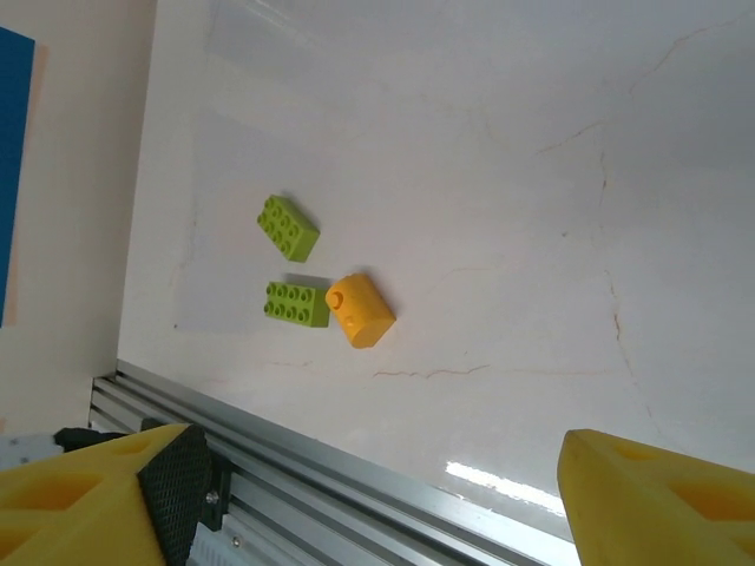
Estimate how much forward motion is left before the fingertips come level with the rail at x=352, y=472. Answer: 185 mm
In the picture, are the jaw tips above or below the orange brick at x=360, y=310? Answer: below
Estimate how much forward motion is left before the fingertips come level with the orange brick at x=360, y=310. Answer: 214 mm
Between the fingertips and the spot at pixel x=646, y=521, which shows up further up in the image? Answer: the fingertips
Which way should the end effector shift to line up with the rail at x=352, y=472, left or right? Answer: left
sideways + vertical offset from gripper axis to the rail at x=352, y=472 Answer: left: 21 mm, then down: 220 mm
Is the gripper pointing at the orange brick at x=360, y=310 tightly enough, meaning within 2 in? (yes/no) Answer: no
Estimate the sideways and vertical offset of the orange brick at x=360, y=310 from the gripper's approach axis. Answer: left: 14 mm, then down: 92 mm
